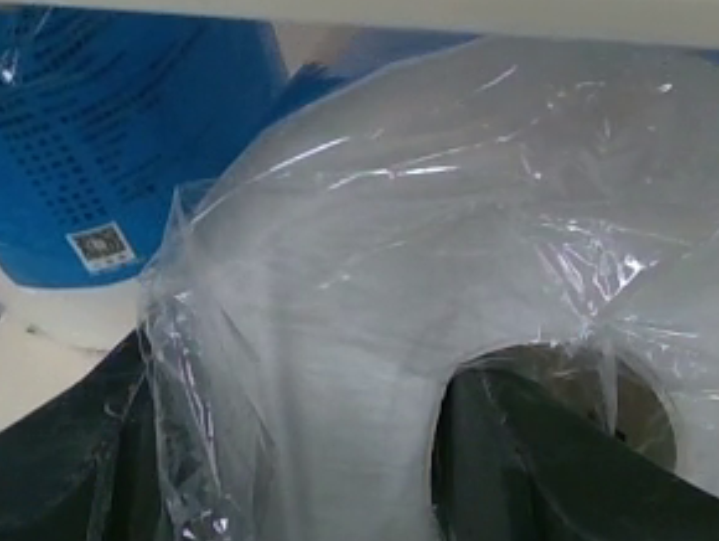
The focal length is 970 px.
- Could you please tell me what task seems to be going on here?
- The gripper seems to be grasping or placing a plastic-wrapped white roll.
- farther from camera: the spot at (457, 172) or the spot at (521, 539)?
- the spot at (457, 172)
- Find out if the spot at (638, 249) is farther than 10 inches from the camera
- no
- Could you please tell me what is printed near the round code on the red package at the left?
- The package is blue, and its code is square.
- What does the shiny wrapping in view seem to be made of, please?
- Clear plastic film
